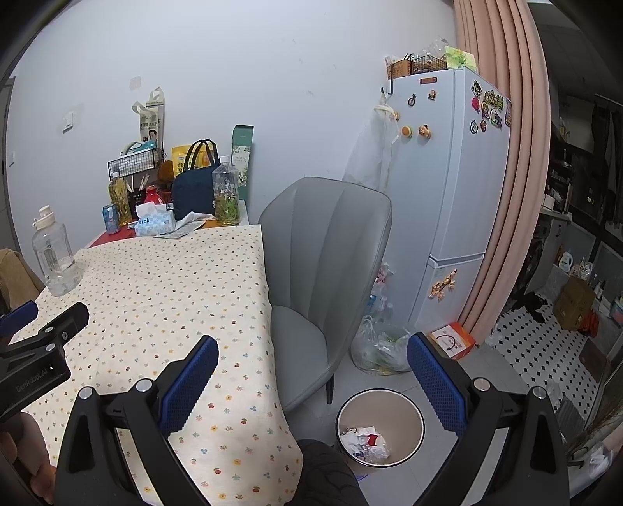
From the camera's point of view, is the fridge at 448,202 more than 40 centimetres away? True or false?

true

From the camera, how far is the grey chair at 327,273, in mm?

~725 millimetres

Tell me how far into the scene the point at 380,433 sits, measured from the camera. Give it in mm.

~654 millimetres

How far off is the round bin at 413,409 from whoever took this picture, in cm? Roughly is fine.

~54 centimetres

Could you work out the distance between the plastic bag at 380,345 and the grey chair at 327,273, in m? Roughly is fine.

~0.55 metres

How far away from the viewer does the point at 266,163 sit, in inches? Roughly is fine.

~43 inches

